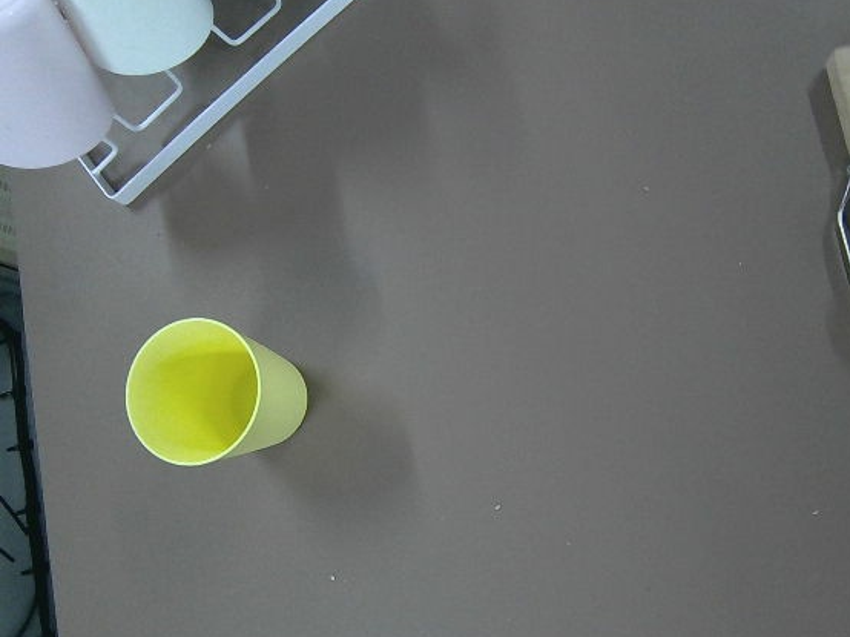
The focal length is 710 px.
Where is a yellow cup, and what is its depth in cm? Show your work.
Position in the image: (209, 390)
Edges: (126, 408), (295, 366)
Size in the image = sqrt((295 - 126)^2 + (408 - 366)^2) = 174 px
True size ≈ 9.4 cm
Depth = focal length * true size / size in the image = 710 * 9.4 / 174 = 38.4 cm
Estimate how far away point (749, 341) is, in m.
0.402
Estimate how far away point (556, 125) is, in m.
0.436
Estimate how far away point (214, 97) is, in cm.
47.8
